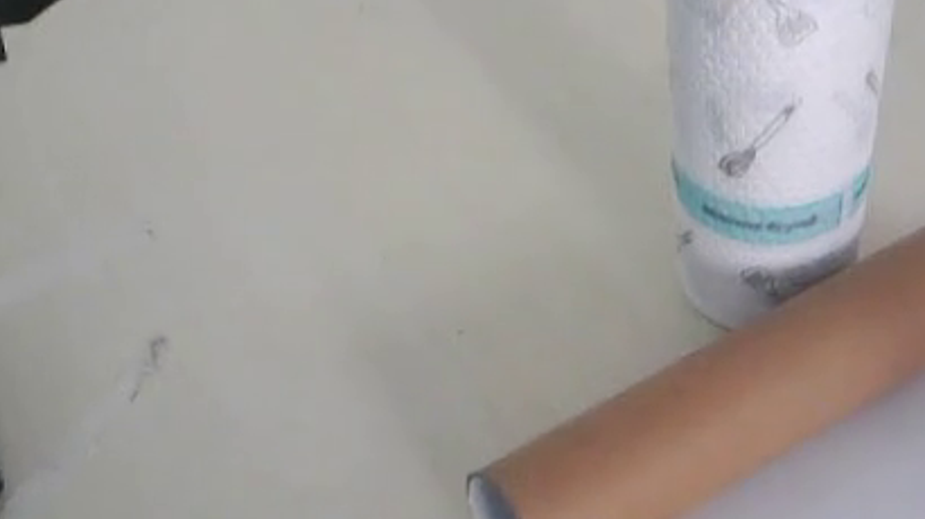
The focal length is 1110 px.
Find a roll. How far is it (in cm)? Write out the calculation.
Position in the image: (788, 25)
Opposite edges: (668, 73), (883, 73)
Apparent span = 883 - 668 = 215 px
Actual span ≈ 7.9 cm
Depth = focal length * actual span / apparent span = 1110 * 7.9 / 215 = 40.8 cm
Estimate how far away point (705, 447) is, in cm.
40.5
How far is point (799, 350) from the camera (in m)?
0.423
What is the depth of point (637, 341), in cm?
49.5
